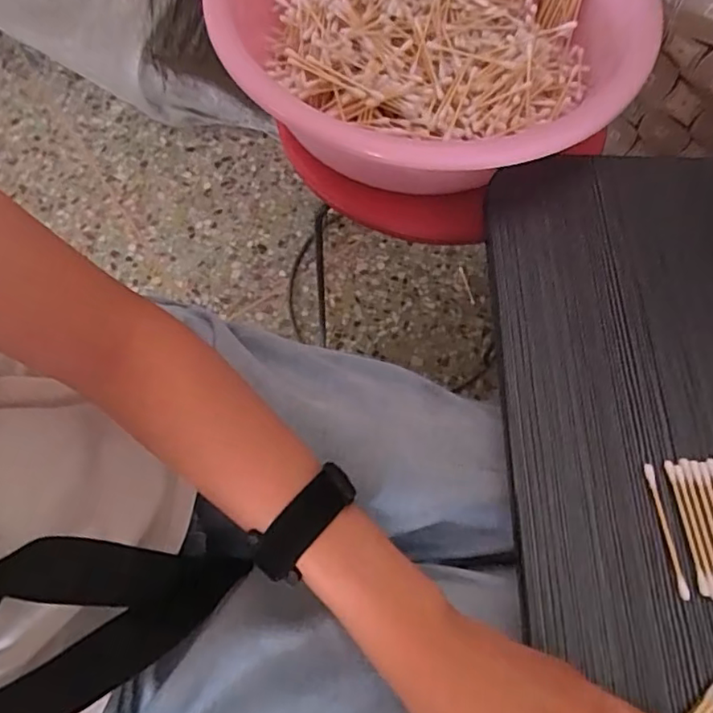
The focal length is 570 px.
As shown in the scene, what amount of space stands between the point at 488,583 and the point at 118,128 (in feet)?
3.28

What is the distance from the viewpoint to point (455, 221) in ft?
1.53

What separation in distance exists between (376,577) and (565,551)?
115 millimetres

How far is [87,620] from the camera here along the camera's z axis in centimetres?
32.3

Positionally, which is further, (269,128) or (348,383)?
(269,128)

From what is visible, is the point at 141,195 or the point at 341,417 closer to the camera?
the point at 341,417

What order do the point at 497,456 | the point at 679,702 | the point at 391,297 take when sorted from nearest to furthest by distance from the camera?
1. the point at 679,702
2. the point at 497,456
3. the point at 391,297

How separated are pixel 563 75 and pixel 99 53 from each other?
76.5cm

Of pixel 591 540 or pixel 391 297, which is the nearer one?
pixel 591 540

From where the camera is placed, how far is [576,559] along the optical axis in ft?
1.08

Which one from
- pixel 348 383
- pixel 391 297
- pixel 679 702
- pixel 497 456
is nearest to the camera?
pixel 679 702

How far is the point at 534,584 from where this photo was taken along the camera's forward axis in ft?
1.08

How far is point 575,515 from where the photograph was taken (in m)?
0.34

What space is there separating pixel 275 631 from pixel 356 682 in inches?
2.17

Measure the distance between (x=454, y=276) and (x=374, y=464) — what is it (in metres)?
0.62

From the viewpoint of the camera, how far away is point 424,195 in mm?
467

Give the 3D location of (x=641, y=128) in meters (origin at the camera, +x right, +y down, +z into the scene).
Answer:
(0.366, -0.295, 0.718)

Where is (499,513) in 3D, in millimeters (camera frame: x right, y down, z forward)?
(90, 97, 372)

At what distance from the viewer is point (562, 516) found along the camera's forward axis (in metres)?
0.34

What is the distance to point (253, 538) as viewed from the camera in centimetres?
30.4

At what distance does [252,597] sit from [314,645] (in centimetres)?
5.3

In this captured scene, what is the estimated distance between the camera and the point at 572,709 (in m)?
0.27

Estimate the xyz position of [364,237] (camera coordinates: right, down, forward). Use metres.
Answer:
(0.014, -0.207, 0.976)
